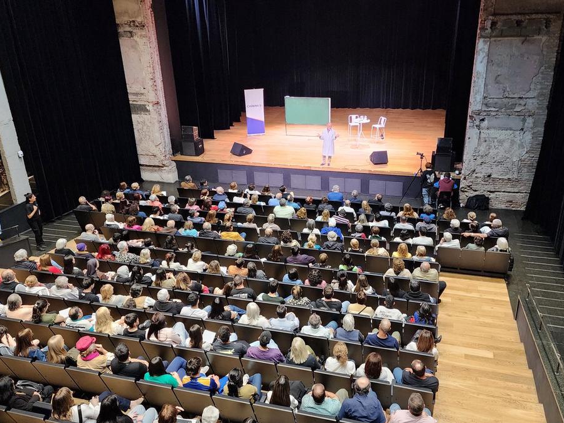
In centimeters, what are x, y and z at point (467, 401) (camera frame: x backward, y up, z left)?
(-554, -230, -223)

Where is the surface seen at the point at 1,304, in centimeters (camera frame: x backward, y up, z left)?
(-714, -138, 414)

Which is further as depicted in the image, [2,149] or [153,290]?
[2,149]

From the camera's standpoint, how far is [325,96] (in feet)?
69.5

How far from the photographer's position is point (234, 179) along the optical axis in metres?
14.6

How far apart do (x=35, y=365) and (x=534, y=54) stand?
11.5 meters

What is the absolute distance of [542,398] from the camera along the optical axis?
5.57 meters

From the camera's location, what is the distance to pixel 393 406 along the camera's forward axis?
5043 millimetres

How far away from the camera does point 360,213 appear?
33.8ft

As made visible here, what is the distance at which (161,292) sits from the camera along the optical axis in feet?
21.2

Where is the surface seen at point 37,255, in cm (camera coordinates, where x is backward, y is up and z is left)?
(-1082, -100, 549)

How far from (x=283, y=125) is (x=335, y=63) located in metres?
4.37

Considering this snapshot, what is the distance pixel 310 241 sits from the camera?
843cm

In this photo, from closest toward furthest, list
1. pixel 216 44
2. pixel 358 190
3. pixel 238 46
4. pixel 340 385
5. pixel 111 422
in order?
pixel 111 422, pixel 340 385, pixel 358 190, pixel 216 44, pixel 238 46

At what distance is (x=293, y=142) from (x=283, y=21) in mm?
7275

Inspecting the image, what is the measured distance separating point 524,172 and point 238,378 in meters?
10.0

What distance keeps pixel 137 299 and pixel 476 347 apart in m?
5.00

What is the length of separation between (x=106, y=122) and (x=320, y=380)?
1107 cm

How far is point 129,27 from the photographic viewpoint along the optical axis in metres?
13.5

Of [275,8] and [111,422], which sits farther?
[275,8]

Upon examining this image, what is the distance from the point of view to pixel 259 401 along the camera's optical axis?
15.9 ft

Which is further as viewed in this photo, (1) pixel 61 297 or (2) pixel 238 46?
(2) pixel 238 46

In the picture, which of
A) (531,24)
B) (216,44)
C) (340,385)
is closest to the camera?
(340,385)
